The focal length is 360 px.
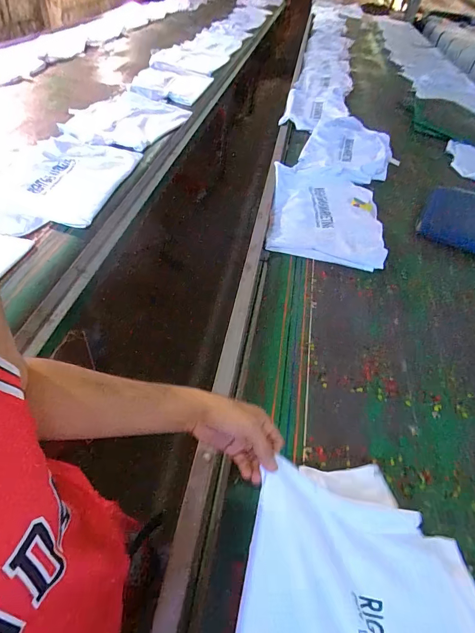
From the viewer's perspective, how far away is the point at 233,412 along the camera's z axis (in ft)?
1.546

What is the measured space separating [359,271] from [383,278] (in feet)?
0.210

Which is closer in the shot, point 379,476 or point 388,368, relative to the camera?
point 379,476

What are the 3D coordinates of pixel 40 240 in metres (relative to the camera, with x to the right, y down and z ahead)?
(-0.506, -0.195, 0.936)

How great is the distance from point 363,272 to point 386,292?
0.091 meters

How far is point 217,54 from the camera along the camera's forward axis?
2.210 metres

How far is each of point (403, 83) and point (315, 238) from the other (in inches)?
72.10

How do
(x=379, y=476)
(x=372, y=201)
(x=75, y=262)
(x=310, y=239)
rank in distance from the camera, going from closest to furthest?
(x=379, y=476) → (x=75, y=262) → (x=310, y=239) → (x=372, y=201)

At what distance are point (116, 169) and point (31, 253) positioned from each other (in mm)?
461

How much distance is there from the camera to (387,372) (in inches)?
30.42

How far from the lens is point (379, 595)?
47.2 cm

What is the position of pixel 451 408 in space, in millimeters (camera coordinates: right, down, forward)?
(427, 185, 729)

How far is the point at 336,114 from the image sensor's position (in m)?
1.777

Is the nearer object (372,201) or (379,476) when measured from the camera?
(379,476)

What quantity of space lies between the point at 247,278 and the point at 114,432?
602 millimetres

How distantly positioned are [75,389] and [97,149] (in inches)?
42.69

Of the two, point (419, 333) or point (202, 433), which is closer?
point (202, 433)

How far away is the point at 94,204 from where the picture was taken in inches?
42.24

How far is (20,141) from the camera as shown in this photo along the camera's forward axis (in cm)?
126.7

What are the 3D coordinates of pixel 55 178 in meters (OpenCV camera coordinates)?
(-0.567, -0.428, 1.133)

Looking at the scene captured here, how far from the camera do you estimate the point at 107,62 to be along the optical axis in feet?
6.210

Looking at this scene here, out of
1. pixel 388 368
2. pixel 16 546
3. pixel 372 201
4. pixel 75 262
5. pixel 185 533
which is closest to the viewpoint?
pixel 16 546

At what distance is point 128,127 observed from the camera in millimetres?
1465
